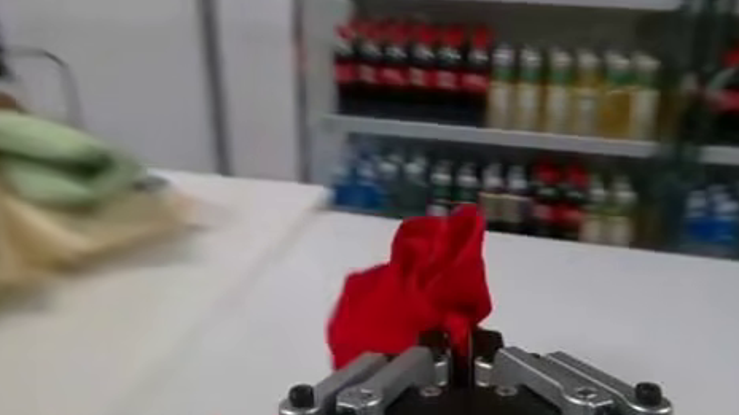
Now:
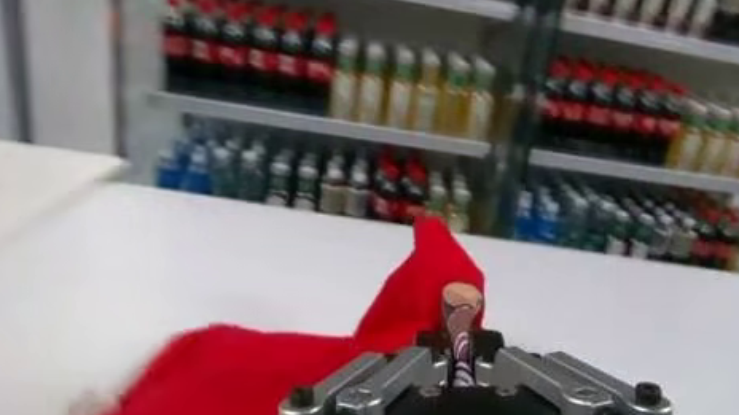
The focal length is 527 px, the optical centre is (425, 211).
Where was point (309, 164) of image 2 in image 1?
[468, 173]
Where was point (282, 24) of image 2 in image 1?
[439, 41]
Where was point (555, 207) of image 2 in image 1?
[732, 206]
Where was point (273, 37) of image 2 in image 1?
[431, 54]
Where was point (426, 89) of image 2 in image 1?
[583, 92]
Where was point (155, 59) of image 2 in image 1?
[329, 86]
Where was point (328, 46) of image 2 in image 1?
[484, 58]
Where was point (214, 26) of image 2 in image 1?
[378, 50]
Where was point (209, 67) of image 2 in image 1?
[376, 89]
